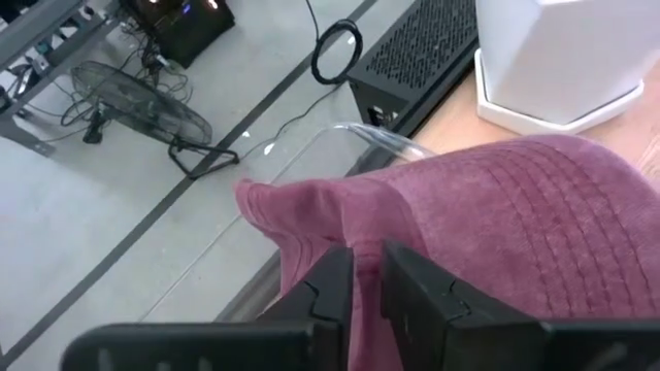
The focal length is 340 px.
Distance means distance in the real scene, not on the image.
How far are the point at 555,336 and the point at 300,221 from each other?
115 millimetres

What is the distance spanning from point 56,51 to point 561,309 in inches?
106.04

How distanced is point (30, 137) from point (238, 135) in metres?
1.325

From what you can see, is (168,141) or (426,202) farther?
(168,141)

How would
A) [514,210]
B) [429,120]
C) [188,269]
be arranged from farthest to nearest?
[188,269] → [429,120] → [514,210]

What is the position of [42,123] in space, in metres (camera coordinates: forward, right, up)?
(2.074, -1.821, 0.412)

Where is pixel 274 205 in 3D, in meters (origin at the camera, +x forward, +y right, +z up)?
(0.149, -0.026, -0.007)

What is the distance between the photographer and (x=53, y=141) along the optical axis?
1.993 metres

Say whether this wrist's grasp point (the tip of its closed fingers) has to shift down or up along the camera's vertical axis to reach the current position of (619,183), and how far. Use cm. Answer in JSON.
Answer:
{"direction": "up", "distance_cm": 2.1}

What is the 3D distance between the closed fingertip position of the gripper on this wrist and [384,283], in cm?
1.5

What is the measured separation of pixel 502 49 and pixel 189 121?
143.1 cm

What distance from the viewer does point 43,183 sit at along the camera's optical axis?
6.052 feet

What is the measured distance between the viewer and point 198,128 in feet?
4.861

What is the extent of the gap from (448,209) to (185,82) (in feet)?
6.958

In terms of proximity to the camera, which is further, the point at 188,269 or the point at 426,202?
the point at 188,269

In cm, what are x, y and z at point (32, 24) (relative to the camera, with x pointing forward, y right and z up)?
(172.7, -156.4, 85.8)

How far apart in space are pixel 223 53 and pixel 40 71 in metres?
1.050

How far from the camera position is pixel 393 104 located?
74.2 cm

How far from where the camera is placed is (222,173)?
1.518 metres

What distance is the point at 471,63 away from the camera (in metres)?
0.335

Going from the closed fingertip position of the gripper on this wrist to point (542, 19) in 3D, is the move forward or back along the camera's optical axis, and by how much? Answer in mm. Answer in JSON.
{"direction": "forward", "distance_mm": 81}

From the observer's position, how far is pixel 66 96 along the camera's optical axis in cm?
209.5

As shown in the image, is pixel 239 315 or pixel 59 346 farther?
pixel 59 346

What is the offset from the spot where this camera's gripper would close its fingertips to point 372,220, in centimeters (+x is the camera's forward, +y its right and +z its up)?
(0.6, 0.4, 0.8)

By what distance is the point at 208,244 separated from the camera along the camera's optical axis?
134.8 cm

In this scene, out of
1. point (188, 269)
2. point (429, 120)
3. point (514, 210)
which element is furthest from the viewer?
point (188, 269)

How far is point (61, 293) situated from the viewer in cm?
143.8
